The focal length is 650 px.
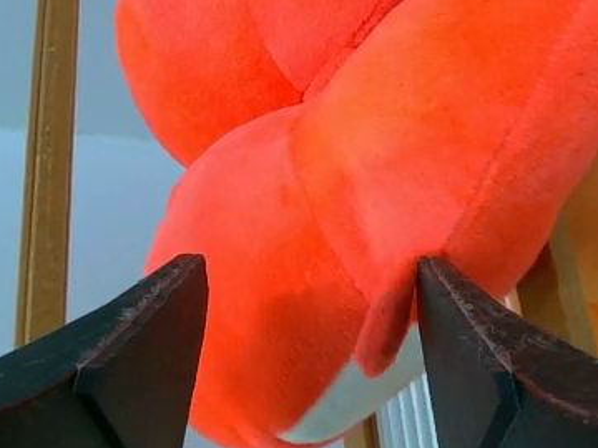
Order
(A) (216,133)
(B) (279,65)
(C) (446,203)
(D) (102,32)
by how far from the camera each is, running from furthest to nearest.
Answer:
(D) (102,32), (A) (216,133), (B) (279,65), (C) (446,203)

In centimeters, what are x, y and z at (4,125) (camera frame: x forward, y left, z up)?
(51.6, 23.0, 7.8)

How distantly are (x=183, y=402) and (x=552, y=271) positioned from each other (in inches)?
4.39

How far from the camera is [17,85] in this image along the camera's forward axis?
481mm

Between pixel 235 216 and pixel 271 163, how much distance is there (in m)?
0.018

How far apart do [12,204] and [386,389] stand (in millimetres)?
392

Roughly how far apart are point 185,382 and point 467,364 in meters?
0.062

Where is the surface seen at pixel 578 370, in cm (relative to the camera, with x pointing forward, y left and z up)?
(7.9, -3.5, -1.8)

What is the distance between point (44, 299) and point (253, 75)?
114 mm

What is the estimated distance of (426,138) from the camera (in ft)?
0.498

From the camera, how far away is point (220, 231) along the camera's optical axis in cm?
18.6

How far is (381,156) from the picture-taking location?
15.6 cm

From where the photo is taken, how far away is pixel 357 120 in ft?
0.530

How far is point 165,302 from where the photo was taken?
0.117 m

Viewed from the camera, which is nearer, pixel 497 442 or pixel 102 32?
pixel 497 442

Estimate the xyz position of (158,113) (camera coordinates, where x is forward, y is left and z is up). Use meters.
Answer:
(0.265, 0.057, 0.045)

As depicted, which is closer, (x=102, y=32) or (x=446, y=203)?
(x=446, y=203)

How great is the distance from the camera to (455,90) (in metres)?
0.151

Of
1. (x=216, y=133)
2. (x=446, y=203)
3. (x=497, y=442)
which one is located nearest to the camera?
(x=497, y=442)

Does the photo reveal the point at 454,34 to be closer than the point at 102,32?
Yes

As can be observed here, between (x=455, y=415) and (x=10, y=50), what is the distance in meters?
0.440

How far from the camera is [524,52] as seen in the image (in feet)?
0.483

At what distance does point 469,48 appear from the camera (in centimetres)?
15.1
